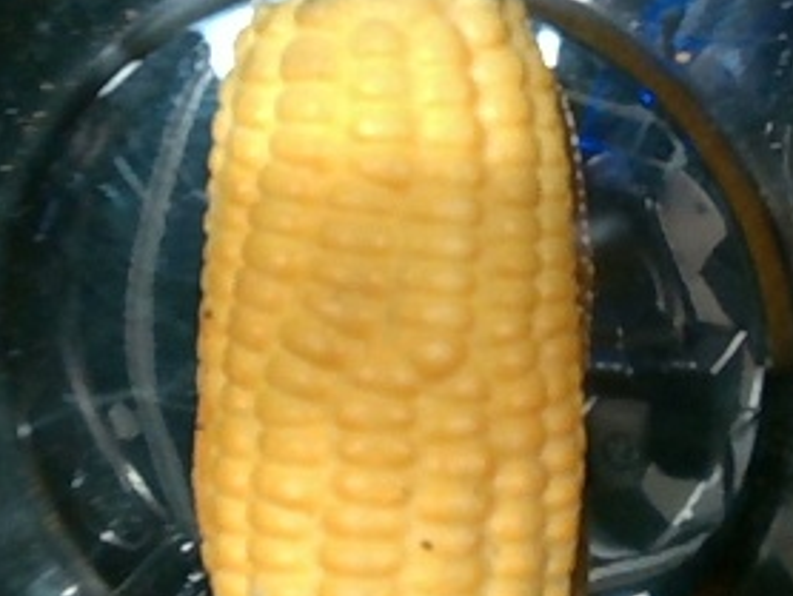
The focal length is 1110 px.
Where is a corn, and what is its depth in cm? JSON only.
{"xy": [395, 317], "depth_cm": 11.5}
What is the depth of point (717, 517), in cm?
20.3
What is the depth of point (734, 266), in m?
0.199
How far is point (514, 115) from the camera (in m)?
0.121
